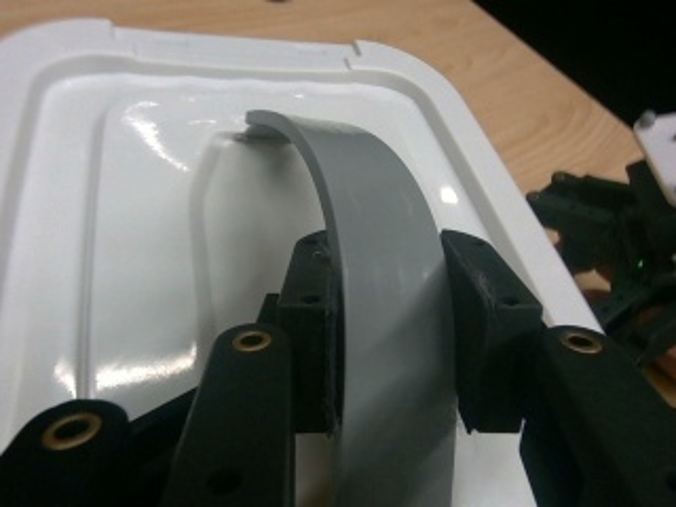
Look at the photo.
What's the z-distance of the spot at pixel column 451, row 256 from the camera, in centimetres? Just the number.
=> 8.9
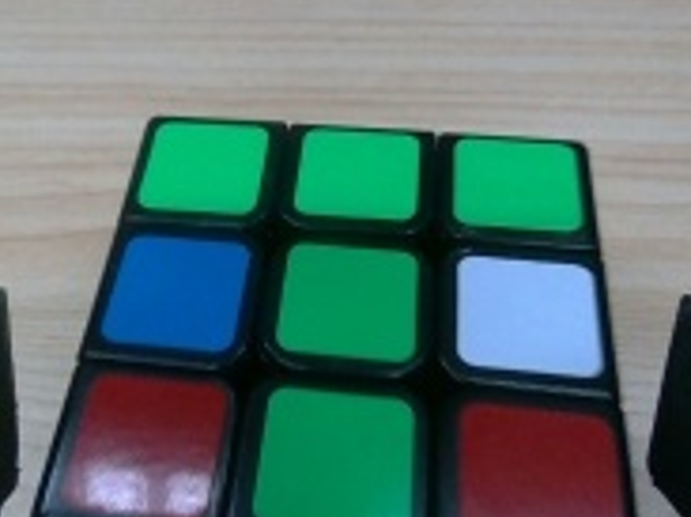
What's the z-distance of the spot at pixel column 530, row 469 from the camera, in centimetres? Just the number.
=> 7.8
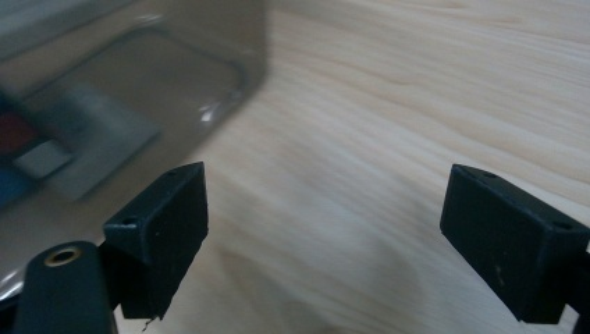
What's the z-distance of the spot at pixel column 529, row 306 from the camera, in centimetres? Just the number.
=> 6.5
